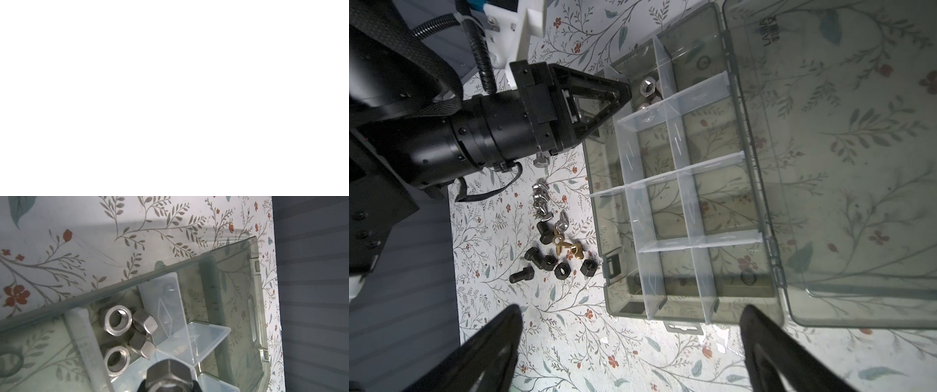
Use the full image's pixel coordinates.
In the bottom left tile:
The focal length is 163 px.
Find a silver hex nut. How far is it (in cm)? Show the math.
Position in the image: (170, 373)
Endpoints: (145, 379), (190, 391)
Span in pixels = √((190 − 145)² + (391 − 379)²) = 47 px
Actual span ≈ 2.5 cm
Distance from the camera = focal length × actual span ÷ span in pixels = 163 × 2.5 ÷ 47 = 8.7 cm
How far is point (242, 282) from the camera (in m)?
0.304
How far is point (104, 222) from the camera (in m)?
0.140
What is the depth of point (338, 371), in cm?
43.2
